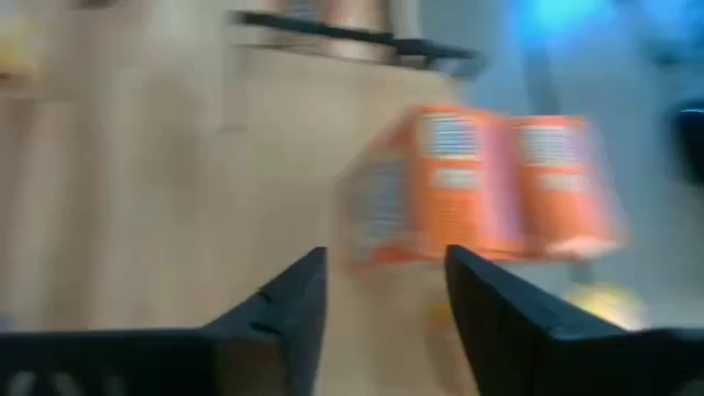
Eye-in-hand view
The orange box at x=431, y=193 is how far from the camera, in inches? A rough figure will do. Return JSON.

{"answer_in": 6}

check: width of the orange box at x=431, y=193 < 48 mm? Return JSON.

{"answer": false}

